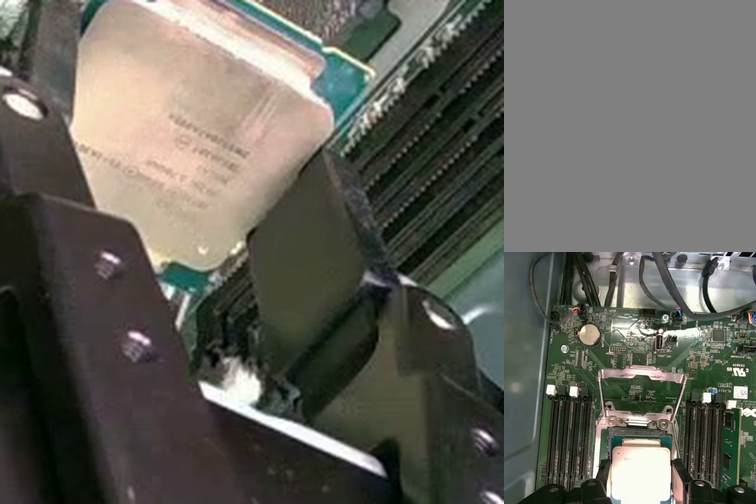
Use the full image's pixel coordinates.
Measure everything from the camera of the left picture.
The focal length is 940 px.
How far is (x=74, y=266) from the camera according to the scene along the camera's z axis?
8.2 cm

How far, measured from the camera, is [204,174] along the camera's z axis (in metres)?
0.152

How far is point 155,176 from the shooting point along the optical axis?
0.496ft

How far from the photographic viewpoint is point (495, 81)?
0.627 ft

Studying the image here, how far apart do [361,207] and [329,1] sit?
0.167 feet

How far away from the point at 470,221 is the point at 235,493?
0.152 metres

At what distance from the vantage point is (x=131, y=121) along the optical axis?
14.4 cm

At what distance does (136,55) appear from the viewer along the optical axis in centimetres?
13.8

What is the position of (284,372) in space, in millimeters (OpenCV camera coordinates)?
(4, 17, 138)

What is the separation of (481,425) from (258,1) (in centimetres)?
9.9

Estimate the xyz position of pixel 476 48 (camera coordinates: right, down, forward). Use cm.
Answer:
(4.3, -4.0, 18.7)

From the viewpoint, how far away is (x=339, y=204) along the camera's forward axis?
144 mm

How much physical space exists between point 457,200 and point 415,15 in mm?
45

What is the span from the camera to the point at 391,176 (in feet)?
0.671

